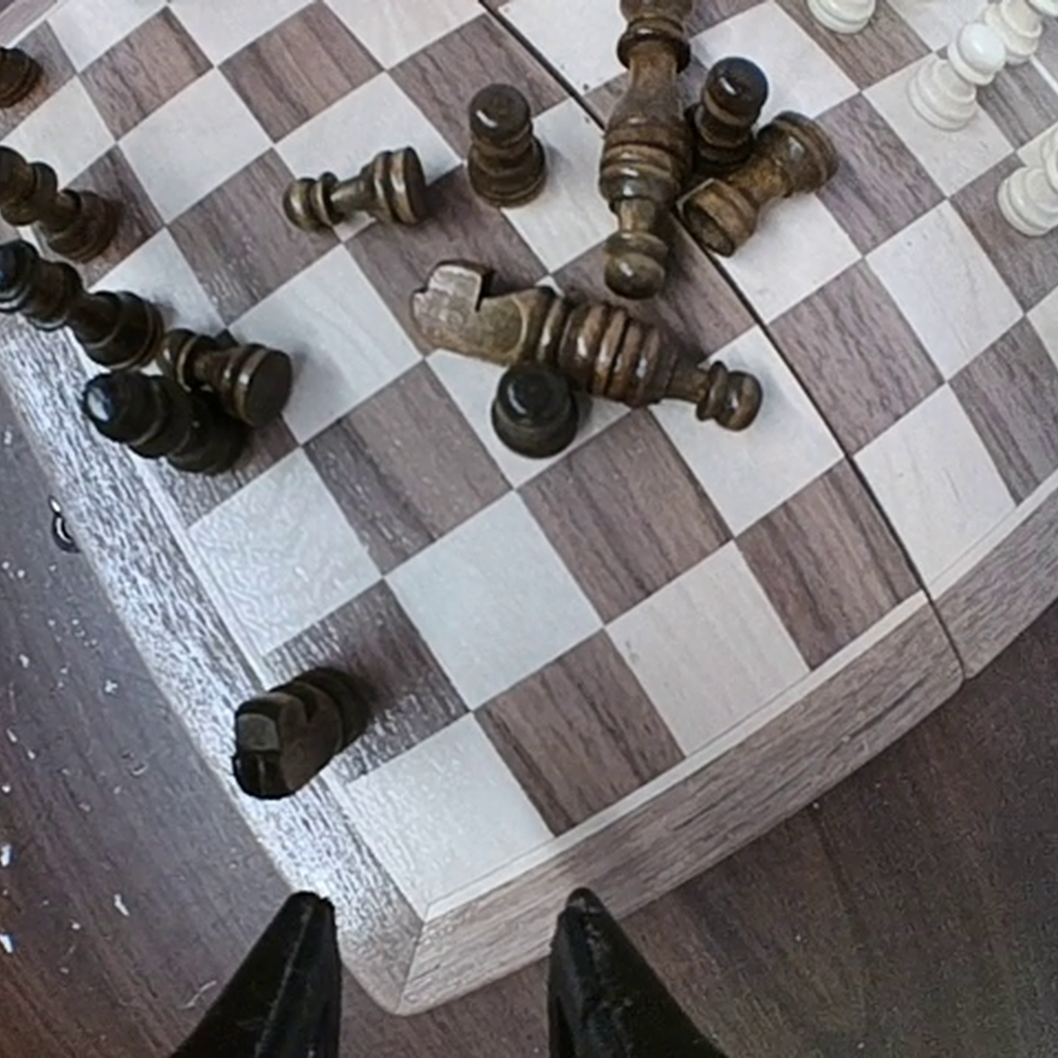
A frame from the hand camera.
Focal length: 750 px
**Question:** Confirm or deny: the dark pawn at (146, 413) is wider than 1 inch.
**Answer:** Nope.

